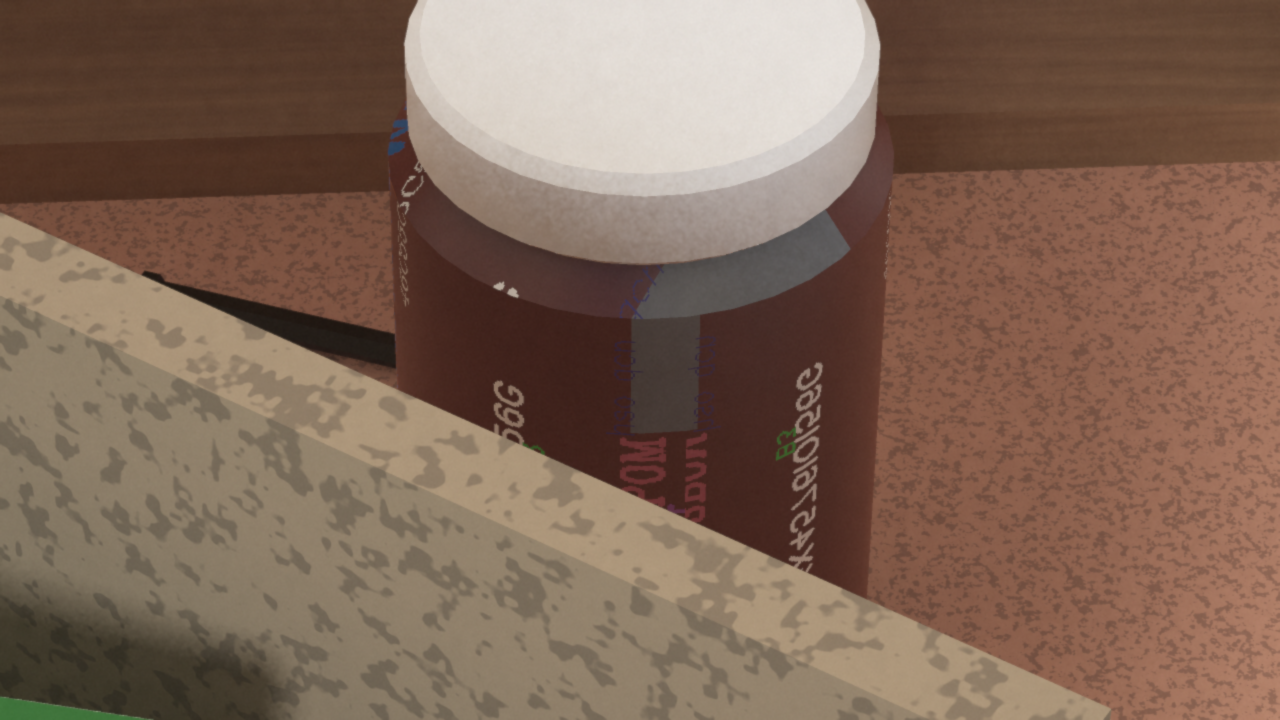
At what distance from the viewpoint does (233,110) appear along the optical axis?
71.6 centimetres

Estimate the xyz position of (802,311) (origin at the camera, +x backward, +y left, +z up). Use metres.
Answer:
(-0.564, -0.021, 0.006)

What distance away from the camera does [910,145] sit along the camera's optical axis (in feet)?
2.37

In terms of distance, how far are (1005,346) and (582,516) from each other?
0.35 metres

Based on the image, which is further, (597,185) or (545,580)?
(597,185)

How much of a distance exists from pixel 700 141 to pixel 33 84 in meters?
0.20

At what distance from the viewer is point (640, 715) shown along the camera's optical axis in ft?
1.15

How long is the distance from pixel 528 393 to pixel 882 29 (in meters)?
0.18

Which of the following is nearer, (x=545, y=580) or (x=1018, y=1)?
(x=545, y=580)

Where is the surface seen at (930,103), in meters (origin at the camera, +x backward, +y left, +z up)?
(-0.719, -0.048, 0.042)

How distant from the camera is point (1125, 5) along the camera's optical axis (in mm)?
740

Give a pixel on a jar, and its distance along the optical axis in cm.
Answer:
[656,251], 55.1 cm

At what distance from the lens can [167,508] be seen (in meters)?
0.37

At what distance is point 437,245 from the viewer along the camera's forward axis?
22.23 inches

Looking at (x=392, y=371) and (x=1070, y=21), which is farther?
(x=1070, y=21)

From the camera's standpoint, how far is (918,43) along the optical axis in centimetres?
73.1

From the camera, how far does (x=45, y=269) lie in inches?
14.52
